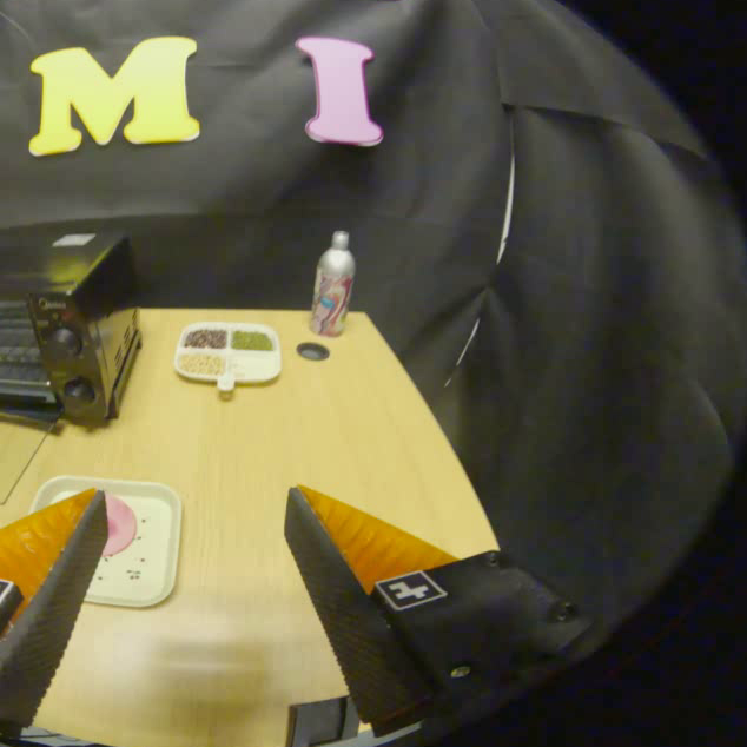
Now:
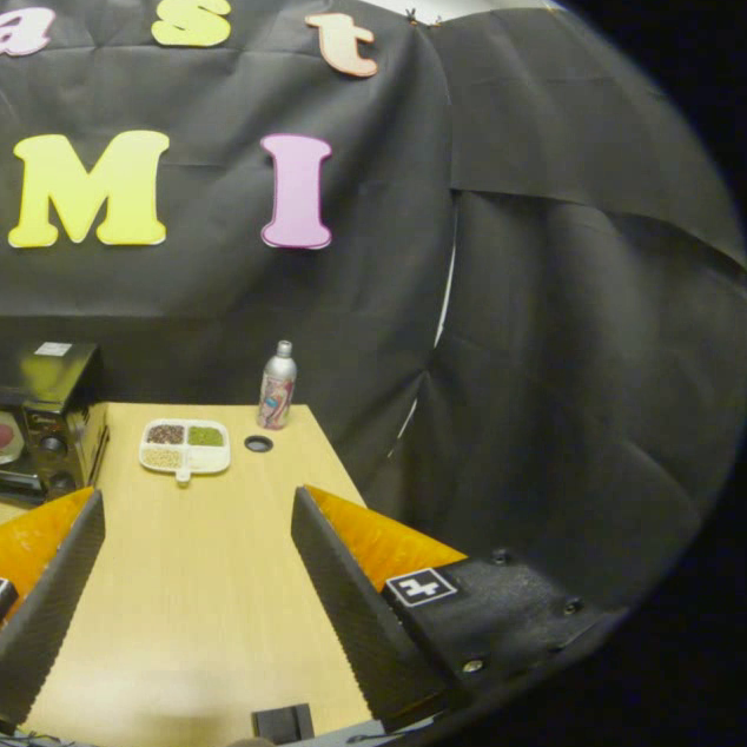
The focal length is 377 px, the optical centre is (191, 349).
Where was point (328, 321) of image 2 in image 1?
[383, 225]
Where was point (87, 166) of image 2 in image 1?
[110, 72]
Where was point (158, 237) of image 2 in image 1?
[191, 133]
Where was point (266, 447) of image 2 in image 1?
[322, 355]
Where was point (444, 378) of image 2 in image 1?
[509, 295]
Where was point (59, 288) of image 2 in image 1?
[85, 191]
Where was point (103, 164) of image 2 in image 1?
[126, 69]
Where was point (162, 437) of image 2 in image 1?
[201, 342]
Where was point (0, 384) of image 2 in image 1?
[7, 272]
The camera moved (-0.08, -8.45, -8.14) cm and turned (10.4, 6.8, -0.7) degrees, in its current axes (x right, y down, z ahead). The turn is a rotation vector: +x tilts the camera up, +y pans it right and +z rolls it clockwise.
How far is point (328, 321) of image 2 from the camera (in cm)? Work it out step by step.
In image 1: (383, 225)
Lens distortion: too large to triangulate
Estimated depth ≈ 84.1 cm
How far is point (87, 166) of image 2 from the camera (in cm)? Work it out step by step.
In image 1: (110, 72)
Lens distortion: too large to triangulate
Estimated depth ≈ 71.4 cm
